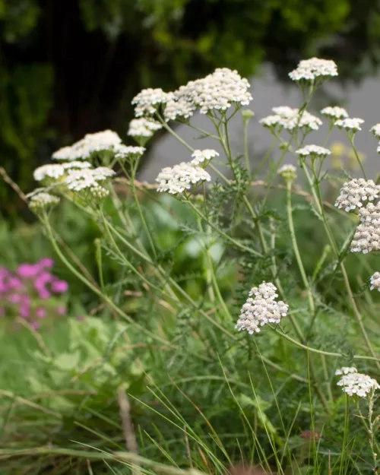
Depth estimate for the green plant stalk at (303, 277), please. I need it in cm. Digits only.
85.6
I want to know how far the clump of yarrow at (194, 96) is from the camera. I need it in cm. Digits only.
80.8
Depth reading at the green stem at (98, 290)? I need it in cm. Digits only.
91.3
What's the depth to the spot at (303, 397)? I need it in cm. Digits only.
88.4
